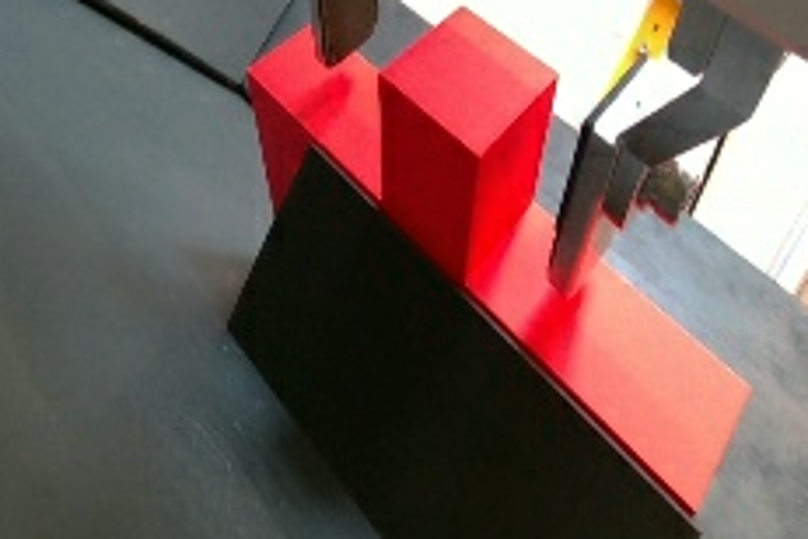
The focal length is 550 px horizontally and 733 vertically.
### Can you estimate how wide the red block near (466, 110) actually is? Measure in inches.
1.7 inches.

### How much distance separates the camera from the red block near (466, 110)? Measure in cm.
11.9 centimeters.

